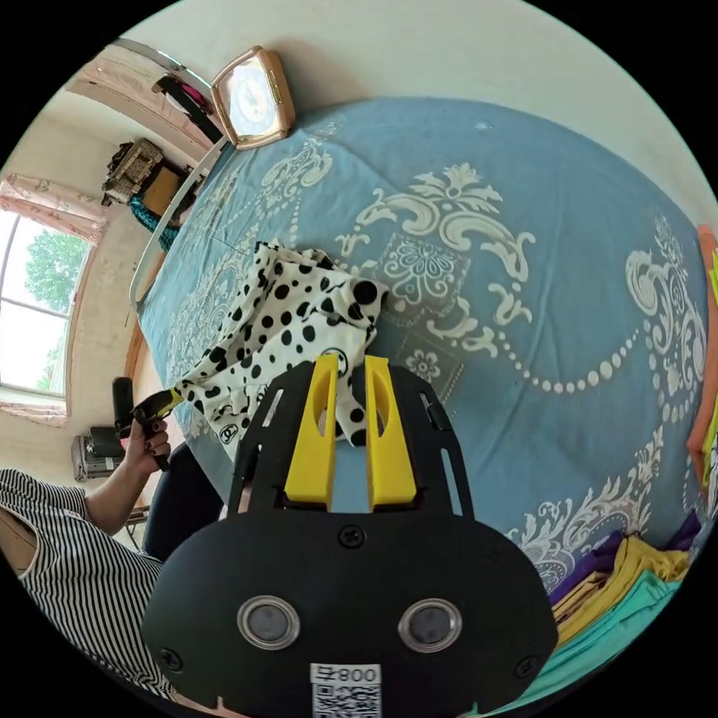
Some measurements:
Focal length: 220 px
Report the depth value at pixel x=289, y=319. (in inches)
14.0 in

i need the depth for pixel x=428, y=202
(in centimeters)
30.4 cm

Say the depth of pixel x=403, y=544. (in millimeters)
42 mm

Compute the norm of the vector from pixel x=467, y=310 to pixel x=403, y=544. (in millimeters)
279 mm

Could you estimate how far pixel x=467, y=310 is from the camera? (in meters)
0.266 m

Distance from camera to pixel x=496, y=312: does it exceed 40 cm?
no

